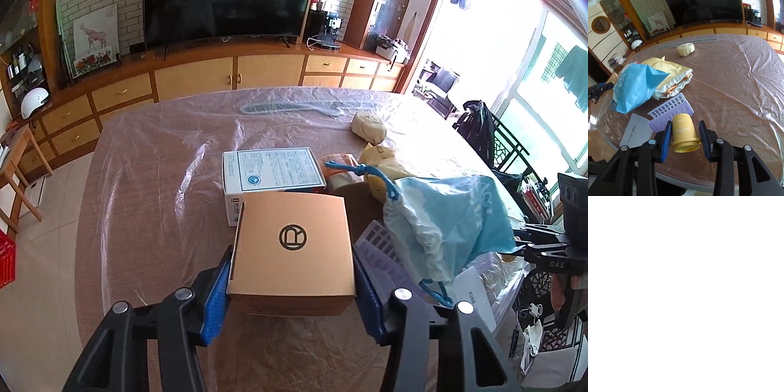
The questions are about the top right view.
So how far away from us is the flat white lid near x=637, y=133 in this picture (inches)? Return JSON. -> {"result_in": 5.7}
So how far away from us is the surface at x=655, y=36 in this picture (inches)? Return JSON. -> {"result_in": 64.2}
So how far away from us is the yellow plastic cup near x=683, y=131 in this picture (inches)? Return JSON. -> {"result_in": 3.8}
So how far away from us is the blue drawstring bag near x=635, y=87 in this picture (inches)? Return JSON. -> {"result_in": 4.6}
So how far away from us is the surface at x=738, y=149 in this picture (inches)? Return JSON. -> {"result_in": 2.7}
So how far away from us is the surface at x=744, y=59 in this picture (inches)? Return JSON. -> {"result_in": 7.8}
